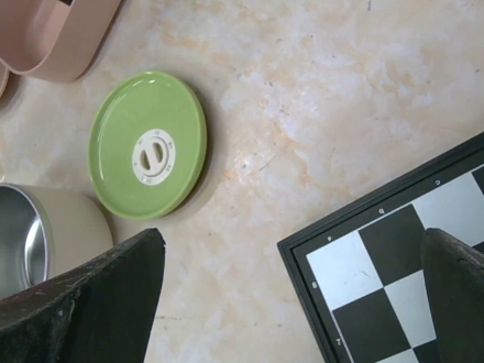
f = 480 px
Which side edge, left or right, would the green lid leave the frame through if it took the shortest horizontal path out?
Left.

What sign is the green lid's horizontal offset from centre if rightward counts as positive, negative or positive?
Negative.

